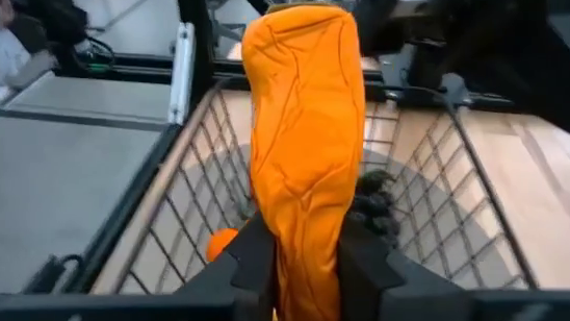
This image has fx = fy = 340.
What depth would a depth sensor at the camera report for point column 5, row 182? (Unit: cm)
About 154.9 centimetres from the camera.
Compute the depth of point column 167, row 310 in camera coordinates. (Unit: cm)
I'd say 3.3 centimetres.
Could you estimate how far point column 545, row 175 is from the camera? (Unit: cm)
Somewhere near 42.9 centimetres.
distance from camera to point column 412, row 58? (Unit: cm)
Depth: 52.8 centimetres.
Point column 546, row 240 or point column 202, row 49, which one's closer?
Closer: point column 546, row 240
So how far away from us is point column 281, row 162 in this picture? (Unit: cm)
8.2 centimetres or so.
